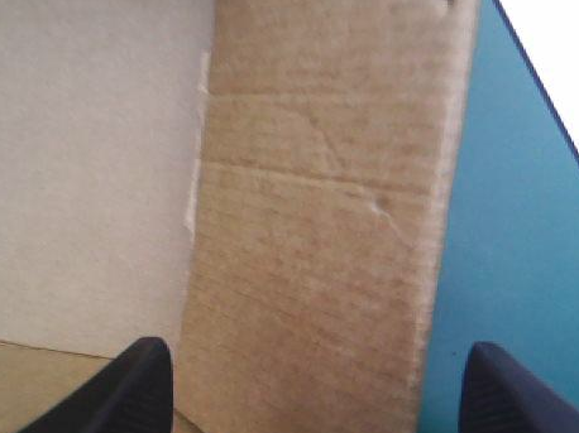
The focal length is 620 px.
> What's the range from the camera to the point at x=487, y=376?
Its depth is about 104 millimeters.
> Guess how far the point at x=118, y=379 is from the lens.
100 millimeters or so.
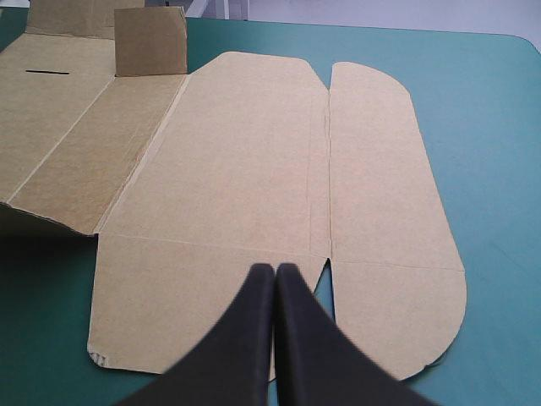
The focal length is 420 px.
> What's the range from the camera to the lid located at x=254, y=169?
Its depth is about 415 millimeters.
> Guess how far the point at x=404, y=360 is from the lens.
267 millimeters or so.
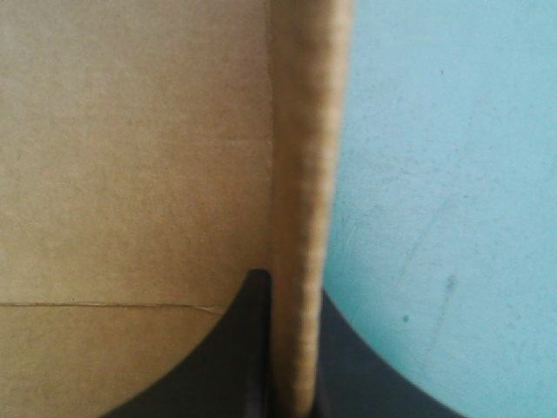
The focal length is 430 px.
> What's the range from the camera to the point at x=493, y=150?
Its depth is about 294 millimeters.
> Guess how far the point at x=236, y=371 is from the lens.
72 millimeters or so.
